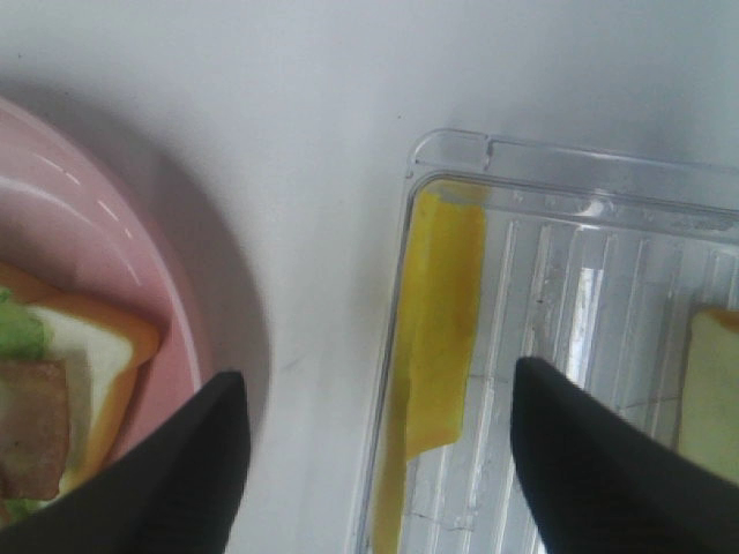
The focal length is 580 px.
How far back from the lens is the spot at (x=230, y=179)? about 195 millimeters
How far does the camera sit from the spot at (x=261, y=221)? about 196 millimeters
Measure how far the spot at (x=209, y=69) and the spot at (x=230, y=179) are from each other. about 36 millimeters
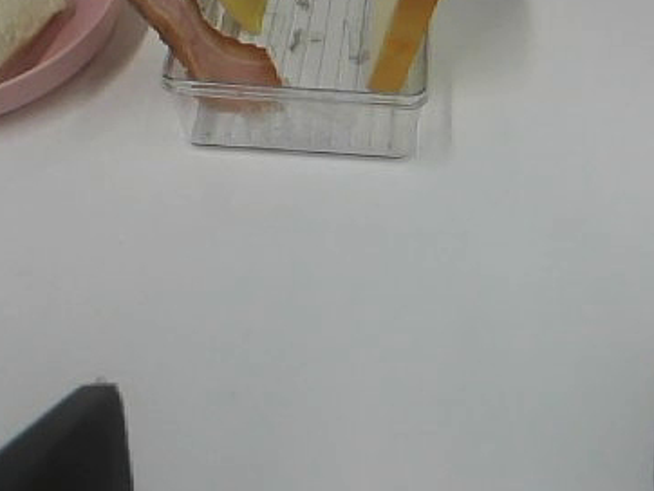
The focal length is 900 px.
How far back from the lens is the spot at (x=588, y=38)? about 526 millimeters
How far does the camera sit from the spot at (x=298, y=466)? about 370 millimeters
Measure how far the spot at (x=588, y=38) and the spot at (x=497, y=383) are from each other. about 242 millimeters
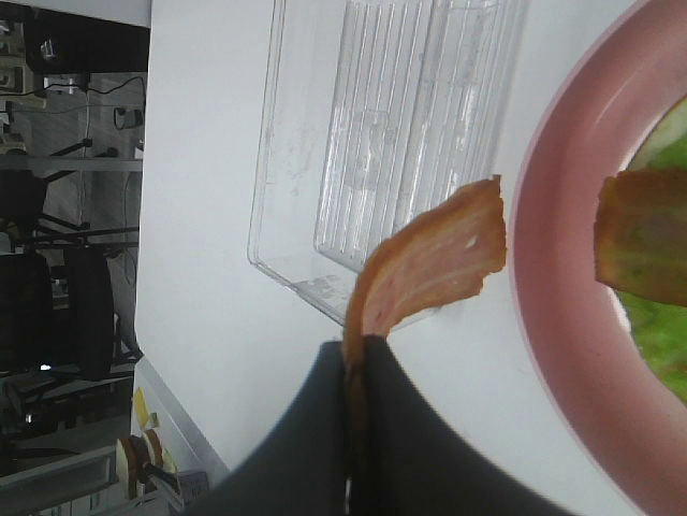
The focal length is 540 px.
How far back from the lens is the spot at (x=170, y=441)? about 1228 millimeters
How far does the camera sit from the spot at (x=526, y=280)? about 223 millimeters
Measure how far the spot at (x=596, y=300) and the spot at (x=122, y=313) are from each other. about 2924 millimeters
